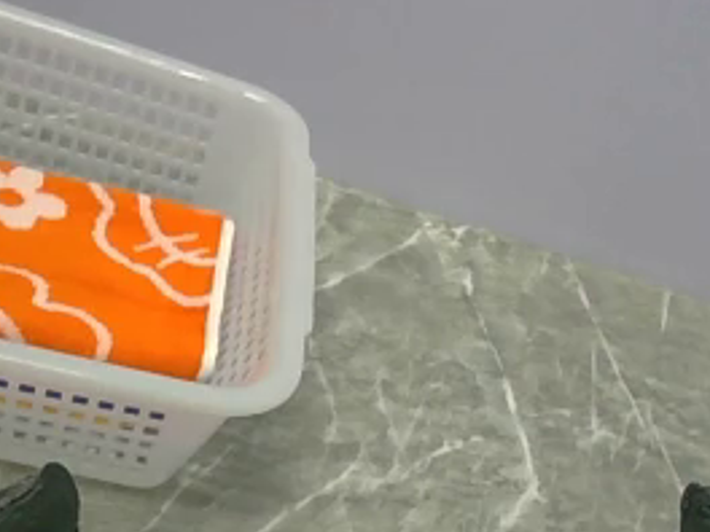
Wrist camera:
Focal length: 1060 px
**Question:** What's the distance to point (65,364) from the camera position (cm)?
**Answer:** Somewhere near 40.0 centimeters.

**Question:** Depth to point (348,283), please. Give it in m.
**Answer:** The camera is 0.692 meters from point (348,283).

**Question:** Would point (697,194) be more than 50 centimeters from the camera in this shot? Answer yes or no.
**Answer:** Yes.

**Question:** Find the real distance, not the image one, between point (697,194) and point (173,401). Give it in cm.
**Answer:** That's roughly 51.9 centimeters.

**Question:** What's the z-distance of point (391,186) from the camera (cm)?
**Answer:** It's about 79.0 centimeters away.

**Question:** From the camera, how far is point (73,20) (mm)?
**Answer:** Roughly 718 millimeters.

